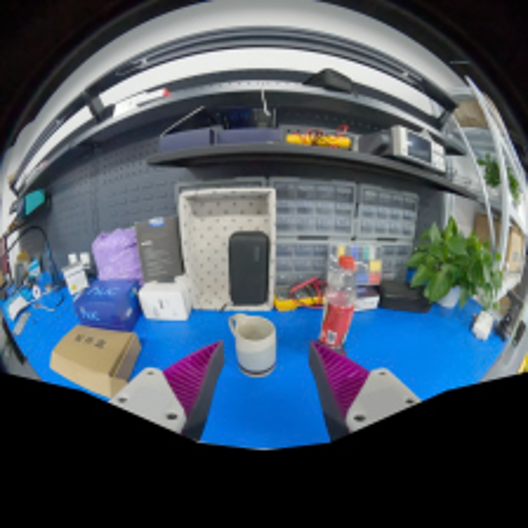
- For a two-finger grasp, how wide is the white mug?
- Around 68 millimeters, I'd say.
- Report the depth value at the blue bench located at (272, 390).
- That's 342 millimeters.
